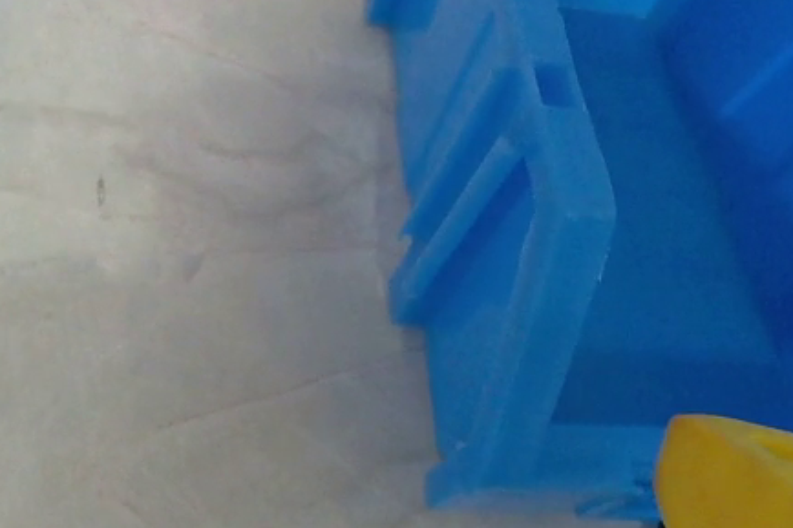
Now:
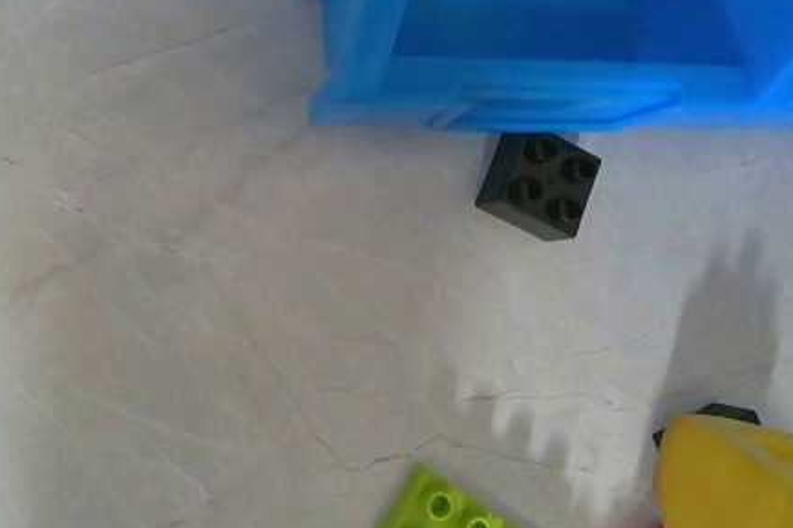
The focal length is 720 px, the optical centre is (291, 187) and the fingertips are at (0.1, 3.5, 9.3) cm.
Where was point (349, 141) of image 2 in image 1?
[470, 527]
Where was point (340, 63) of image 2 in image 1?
[479, 430]
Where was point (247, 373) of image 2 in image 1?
out of view
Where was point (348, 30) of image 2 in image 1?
[489, 389]
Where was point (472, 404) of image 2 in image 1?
out of view
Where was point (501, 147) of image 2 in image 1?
out of view
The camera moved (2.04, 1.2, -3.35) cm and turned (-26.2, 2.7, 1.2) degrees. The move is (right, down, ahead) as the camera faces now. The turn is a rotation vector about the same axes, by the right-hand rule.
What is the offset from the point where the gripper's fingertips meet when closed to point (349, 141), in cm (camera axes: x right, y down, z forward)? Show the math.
In image 1: (470, 527)
Lens distortion: small
Corrected for the turn = (470, 527) rotated by (26.2, -2.7, -1.2) degrees = (422, 171)
Parallax in x = 422 - 349 = 73 px
Pixels from centre = 422 - 291 = 131 px
Depth = (focal length * move right - pixels from centre * move ahead) / parallax = (720 * 2.04 - 131 * (-3.35)) / 73 = (1468.8 - (-438.85)) / 73 = 1907.65 / 73 = 26.1 cm
Right of the camera = (x - centre x) * depth / focal length = (349 - 291) * 26.1 / 720 = 2.1 cm
Down from the camera = (y - centre y) * depth / focal length = (141 - 187) * 26.1 / 720 = -1.7 cm
From the fingertips = (right, down, depth) - fingertips = (2.1, -1.7, 26.1) - (0.1, 3.5, 9.3) = (2.0, -5.2, 16.8) cm
Between the fingers? no
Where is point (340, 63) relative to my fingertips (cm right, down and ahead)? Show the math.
In image 1: (479, 430)
Lens distortion: small
Corrected for the turn = (479, 430) rotated by (26.2, -2.7, -1.2) degrees = (437, 87)
Parallax in x = 437 - 340 = 97 px
Pixels from centre = 437 - 291 = 146 px
Depth = (focal length * move right - pixels from centre * move ahead) / parallax = (720 * 2.04 - 146 * (-3.35)) / 97 = (1468.8 - (-489.1)) / 97 = 1957.9 / 97 = 20.2 cm
Right of the camera = (x - centre x) * depth / focal length = (340 - 291) * 20.2 / 720 = 1.4 cm
Down from the camera = (y - centre y) * depth / focal length = (63 - 187) * 20.2 / 720 = -3.5 cm
From the fingertips = (right, down, depth) - fingertips = (1.4, -3.5, 20.2) - (0.1, 3.5, 9.3) = (1.3, -7.0, 10.9) cm
Between the fingers? no
